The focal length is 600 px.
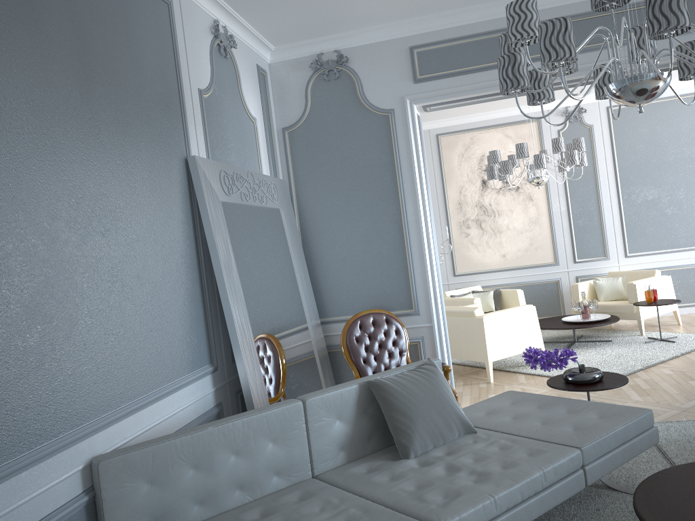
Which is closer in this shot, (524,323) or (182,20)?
(182,20)

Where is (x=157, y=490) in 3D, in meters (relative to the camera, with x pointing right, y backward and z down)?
(-0.64, -2.03, 0.81)

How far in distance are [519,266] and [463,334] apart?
260cm

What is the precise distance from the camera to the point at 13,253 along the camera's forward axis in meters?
1.76

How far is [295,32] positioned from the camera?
13.3 ft

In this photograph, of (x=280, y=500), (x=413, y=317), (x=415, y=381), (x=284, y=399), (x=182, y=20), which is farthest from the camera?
(x=413, y=317)

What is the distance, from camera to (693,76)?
2.51 m

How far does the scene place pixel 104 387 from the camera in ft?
6.88

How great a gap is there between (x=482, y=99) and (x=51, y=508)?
11.7ft

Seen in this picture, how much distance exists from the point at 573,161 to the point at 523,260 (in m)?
2.04

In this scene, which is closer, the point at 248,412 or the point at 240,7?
the point at 248,412

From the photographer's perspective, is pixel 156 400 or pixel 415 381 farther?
pixel 415 381

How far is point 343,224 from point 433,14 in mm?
1543

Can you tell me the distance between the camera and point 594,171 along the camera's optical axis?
733 centimetres

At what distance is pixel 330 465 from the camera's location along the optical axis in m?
2.46

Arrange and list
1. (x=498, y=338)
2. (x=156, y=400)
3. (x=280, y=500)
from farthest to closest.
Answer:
(x=498, y=338) > (x=156, y=400) > (x=280, y=500)

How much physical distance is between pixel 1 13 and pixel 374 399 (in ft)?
6.47

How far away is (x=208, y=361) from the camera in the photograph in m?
2.88

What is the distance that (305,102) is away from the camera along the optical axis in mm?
4315

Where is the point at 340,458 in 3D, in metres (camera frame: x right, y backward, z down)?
(-0.03, -2.50, 0.87)

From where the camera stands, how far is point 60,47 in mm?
2089

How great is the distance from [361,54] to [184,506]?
10.4 ft

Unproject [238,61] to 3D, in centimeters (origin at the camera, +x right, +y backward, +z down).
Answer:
(-68, -376, -118)
